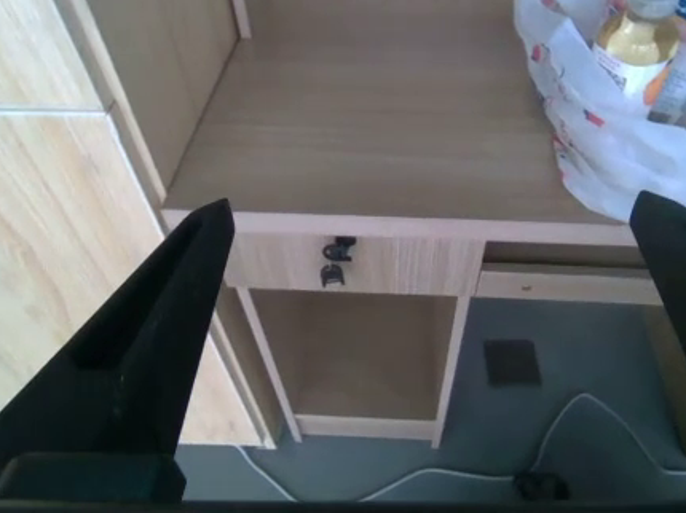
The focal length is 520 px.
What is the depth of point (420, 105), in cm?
60.4
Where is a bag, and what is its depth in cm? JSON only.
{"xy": [624, 155], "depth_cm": 46.0}
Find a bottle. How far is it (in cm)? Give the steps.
Pixel: (638, 35)
Endpoints: (604, 26), (673, 54)
Span in the image = √((673 - 604)² + (54 - 26)²) = 74 px
Physical span ≈ 6.5 cm
Distance from the camera = focal length · physical span / span in the image = 520 · 6.5 / 74 = 45.7 cm
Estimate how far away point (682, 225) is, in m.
0.11
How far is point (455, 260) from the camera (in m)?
0.56
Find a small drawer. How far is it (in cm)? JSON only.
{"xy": [429, 266], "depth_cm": 56.8}
